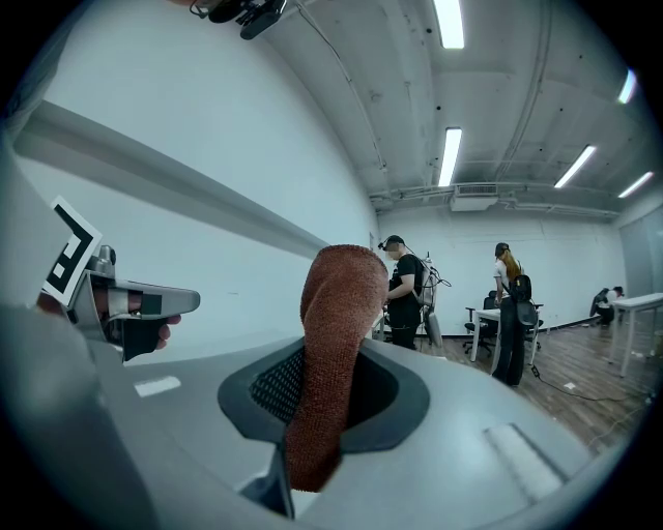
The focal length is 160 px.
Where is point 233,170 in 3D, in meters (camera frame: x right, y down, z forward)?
(-0.489, -0.458, 0.647)

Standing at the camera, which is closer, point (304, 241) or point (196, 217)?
point (196, 217)

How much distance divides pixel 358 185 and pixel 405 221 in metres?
1.605

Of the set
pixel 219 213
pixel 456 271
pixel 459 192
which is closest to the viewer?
pixel 219 213

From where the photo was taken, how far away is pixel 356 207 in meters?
2.348

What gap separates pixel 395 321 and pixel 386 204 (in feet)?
9.544

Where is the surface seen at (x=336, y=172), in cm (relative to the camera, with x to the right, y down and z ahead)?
(6.0, -108.9, 176.1)

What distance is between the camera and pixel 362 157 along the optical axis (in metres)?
2.256

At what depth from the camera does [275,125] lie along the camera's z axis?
0.880 meters

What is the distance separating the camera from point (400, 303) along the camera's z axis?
131.3 centimetres

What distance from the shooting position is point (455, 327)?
2.647m

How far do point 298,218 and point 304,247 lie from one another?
367 millimetres

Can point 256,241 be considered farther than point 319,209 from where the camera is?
No

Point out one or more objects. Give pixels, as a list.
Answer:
- cloth [337, 342]

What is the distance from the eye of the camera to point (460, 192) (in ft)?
7.881

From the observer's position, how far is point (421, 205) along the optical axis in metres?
3.351

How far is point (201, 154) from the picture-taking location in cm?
49.3

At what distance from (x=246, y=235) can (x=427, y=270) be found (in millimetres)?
1490
